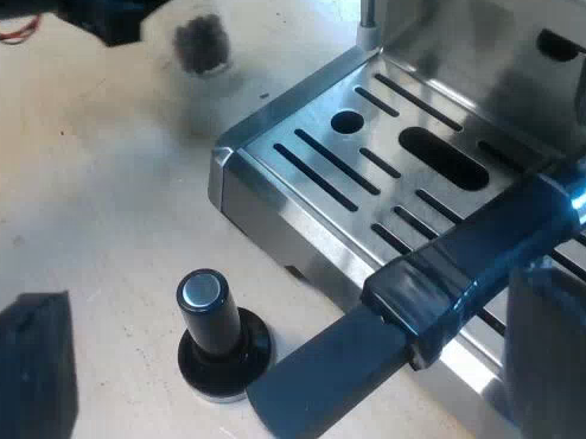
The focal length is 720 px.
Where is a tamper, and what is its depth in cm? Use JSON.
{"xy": [210, 325], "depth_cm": 34.0}
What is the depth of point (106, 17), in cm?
35.8
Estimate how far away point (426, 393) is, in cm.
36.2
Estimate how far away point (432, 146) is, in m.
0.396
